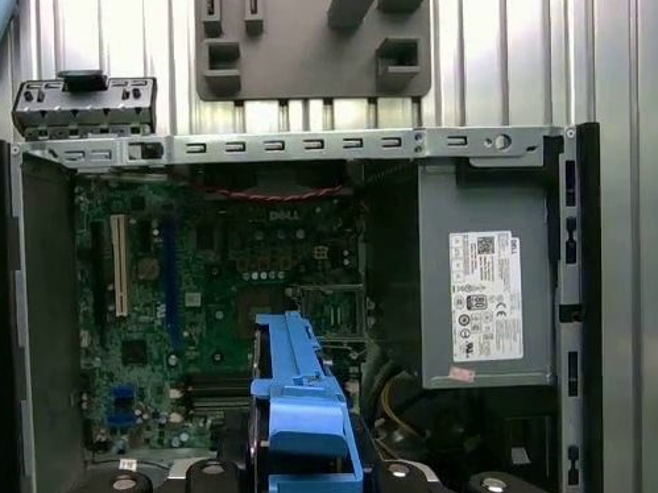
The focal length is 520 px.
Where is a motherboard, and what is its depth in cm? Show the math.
Location: (181, 261)
Edge pixels: (80, 317), (366, 309)
Apparent span = √((366 − 80)² + (317 − 309)²) = 286 px
Physical span ≈ 24.6 cm
Depth = focal length × physical span ÷ apparent span = 520 × 24.6 ÷ 286 = 44.7 cm
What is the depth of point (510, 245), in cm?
31.2
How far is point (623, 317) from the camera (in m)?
0.475
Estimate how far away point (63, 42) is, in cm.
46.5
